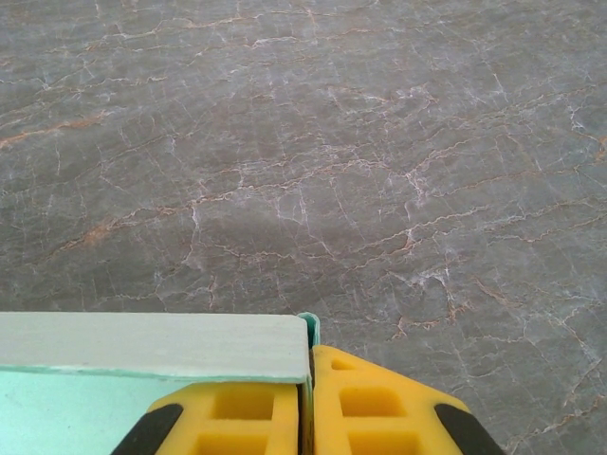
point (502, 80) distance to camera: 303 mm
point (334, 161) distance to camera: 261 mm
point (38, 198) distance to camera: 244 mm
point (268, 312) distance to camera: 208 mm
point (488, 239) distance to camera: 232 mm
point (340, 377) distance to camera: 72 mm
